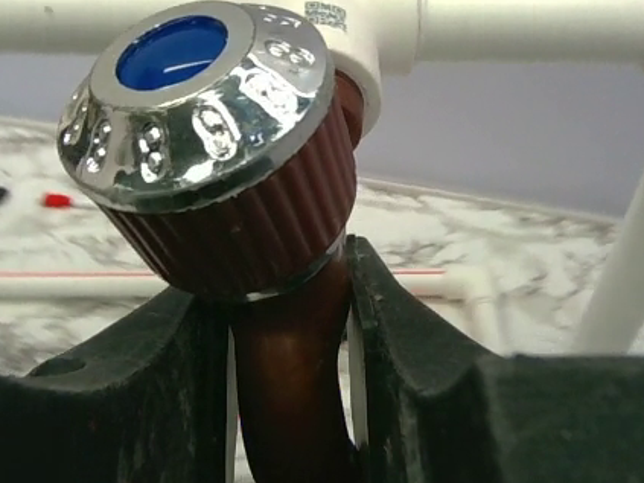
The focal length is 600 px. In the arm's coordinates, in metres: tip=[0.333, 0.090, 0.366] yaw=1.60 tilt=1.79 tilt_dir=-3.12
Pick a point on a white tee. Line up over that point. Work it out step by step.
White tee: at (317, 6)
Where the gripper would land: below the image
Gap right in the image ~ 0.006 m
Gap up in the image ~ 0.043 m
Image right, in the arm's axes = (cos(yaw), sin(yaw)) = (cos(1.60), sin(1.60)) = (-0.029, 1.000)
Image up, in the arm's axes = (-sin(yaw), cos(yaw)) = (-1.000, -0.029)
Move = gap right * image right + gap up * image up = 0.006 * (-0.029, 1.000) + 0.043 * (-1.000, -0.029) = (-0.043, 0.005) m
Target = tip + move = (0.333, 0.090) + (-0.043, 0.005) = (0.290, 0.095) m
Length of the move = sqrt((-0.043)**2 + 0.005**2) = 0.043 m
Lined up before the move (within 0.02 m)? 0.043 >= 0.02, so no
